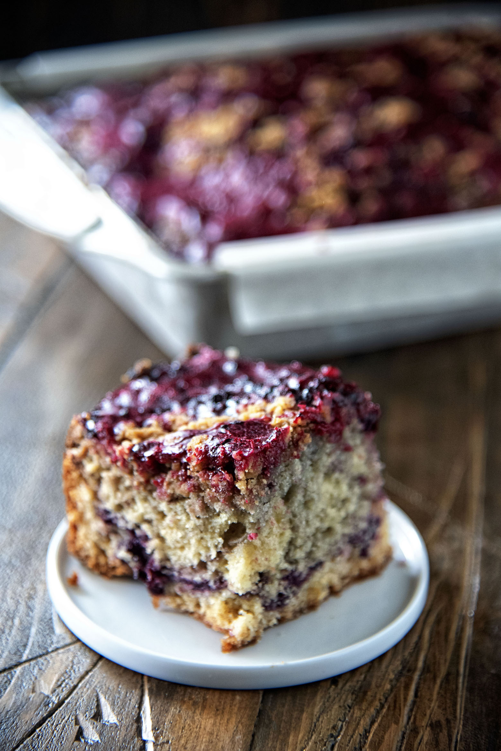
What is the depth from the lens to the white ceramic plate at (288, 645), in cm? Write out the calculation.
Opposite edges: (55, 610), (428, 585)
True span parallel to the image plane ~ 11.9 cm
Span in pixels = sqrt((428 - 55)**2 + (610 - 585)**2) = 374 px
Focal length ~ 1510 px
Depth = focal length * true span / span in pixels = 1510 * 11.9 / 374 = 48.0 cm
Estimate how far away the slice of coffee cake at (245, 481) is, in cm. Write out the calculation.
Opposite edges: (64, 493), (384, 495)
True span parallel to the image plane ~ 10.2 cm
Span in pixels = sqrt((384 - 64)**2 + (495 - 493)**2) = 320 px
Depth = focal length * true span / span in pixels = 1510 * 10.2 / 320 = 48.1 cm
